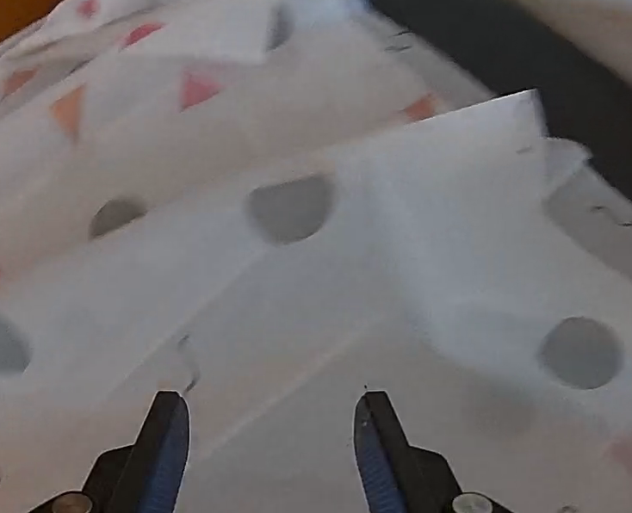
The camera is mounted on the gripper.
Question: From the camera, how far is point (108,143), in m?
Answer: It's 0.262 m away.

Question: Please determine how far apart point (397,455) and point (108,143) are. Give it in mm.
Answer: approx 232 mm

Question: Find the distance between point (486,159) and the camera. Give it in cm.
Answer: 18.6 cm or so.

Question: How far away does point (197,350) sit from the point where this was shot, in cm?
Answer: Point (197,350) sits about 19.4 cm away.

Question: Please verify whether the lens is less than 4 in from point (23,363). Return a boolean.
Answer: False

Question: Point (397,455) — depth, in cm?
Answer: The depth is 9.2 cm.

